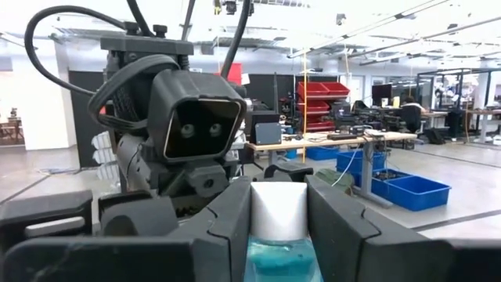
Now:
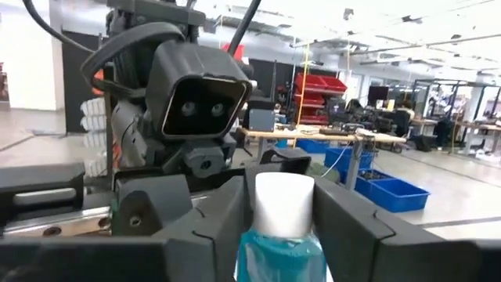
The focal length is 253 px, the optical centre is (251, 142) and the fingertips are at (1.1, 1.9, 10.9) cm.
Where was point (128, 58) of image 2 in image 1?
[126, 93]
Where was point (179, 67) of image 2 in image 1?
[176, 93]
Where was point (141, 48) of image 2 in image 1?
[137, 82]
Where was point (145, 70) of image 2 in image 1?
[144, 103]
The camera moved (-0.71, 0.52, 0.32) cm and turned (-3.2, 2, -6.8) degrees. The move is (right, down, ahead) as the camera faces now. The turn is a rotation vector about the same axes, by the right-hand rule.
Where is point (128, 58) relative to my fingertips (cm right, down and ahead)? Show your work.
Match in image 1: (126, 93)
Lens distortion: small
Corrected for the turn = (126, 93) rotated by (3.2, -2, 6.8) degrees = (121, 62)
Disparity in x = 121 - 128 = -7 px, too small to triangulate
Depth by eye ≈ 16.7 cm
Right of the camera = (x - centre x) · depth / focal length = (128 - 251) · 16.7 / 253 = -8.1 cm
Down from the camera = (y - centre y) · depth / focal length = (58 - 142) · 16.7 / 253 = -5.5 cm
Offset = (right, down, depth) - fingertips = (-8.1, -5.5, 16.7) - (1.1, 1.9, 10.9) = (-9.2, -7.4, 5.8) cm
Between the fingers? no
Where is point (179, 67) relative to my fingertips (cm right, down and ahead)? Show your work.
Match in image 1: (176, 93)
Lens distortion: small
Corrected for the turn = (176, 93) rotated by (3.2, -2, 6.8) degrees = (173, 68)
Disparity in x = 173 - 179 = -6 px, too small to triangulate
Depth by eye ≈ 12.6 cm
Right of the camera = (x - centre x) · depth / focal length = (179 - 251) · 12.6 / 253 = -3.6 cm
Down from the camera = (y - centre y) · depth / focal length = (67 - 142) · 12.6 / 253 = -3.7 cm
Offset = (right, down, depth) - fingertips = (-3.6, -3.7, 12.6) - (1.1, 1.9, 10.9) = (-4.7, -5.6, 1.7) cm
Between the fingers? no
